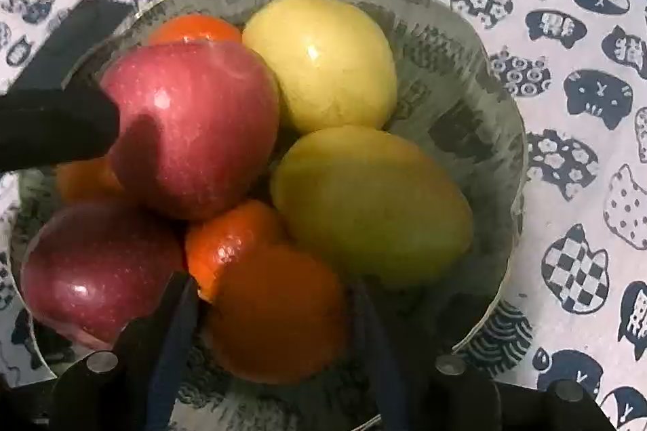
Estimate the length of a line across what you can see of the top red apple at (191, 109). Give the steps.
Real size ≈ 6.2 cm
Opposite edges: (184, 42), (203, 219)
Size in the image = √((203 - 184)² + (219 - 42)²) = 178 px
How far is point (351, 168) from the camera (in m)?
0.143
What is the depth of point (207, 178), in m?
0.137
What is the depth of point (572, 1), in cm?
19.1
